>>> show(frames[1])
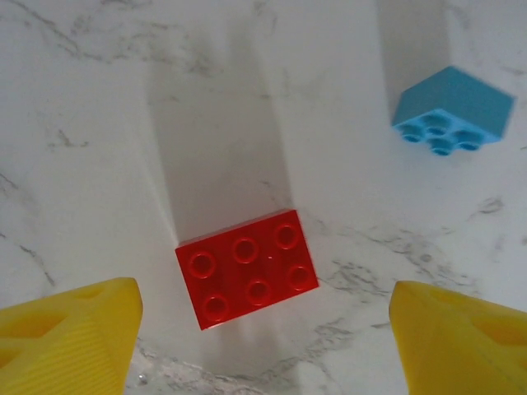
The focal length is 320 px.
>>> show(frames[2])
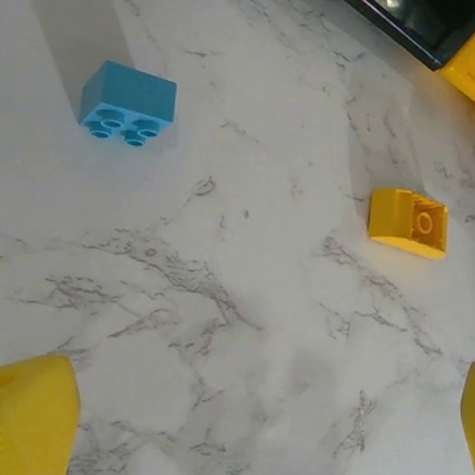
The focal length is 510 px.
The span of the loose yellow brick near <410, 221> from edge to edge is 3.6 cm.
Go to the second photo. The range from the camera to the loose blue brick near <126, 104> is 20.7 cm.
